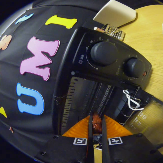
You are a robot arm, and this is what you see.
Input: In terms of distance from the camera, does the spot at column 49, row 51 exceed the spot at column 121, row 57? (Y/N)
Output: Y
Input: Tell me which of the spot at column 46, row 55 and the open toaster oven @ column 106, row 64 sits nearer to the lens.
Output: The open toaster oven @ column 106, row 64
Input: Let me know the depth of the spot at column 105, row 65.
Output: Around 0.099 m
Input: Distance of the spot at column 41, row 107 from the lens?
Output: Around 0.638 m
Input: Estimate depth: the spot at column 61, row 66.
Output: Around 0.094 m
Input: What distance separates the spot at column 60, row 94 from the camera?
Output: Around 0.103 m
